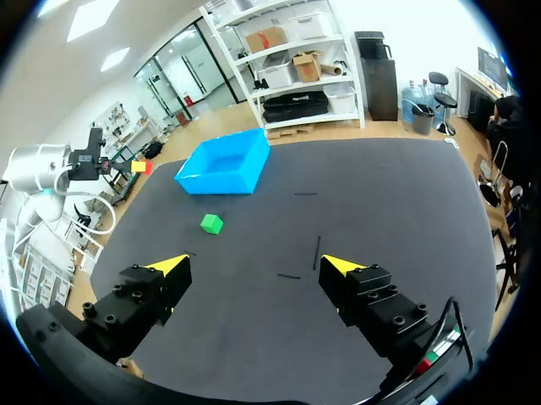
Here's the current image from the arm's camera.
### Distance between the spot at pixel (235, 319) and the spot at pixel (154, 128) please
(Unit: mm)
roughly 4752 millimeters

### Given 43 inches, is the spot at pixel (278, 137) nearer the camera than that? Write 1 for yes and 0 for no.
0

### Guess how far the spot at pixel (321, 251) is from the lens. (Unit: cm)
roughly 26 centimeters

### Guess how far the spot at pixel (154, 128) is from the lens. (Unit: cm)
roughly 368 centimeters

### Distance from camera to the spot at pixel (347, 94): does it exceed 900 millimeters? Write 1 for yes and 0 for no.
1

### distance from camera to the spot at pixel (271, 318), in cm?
roughly 22 centimeters

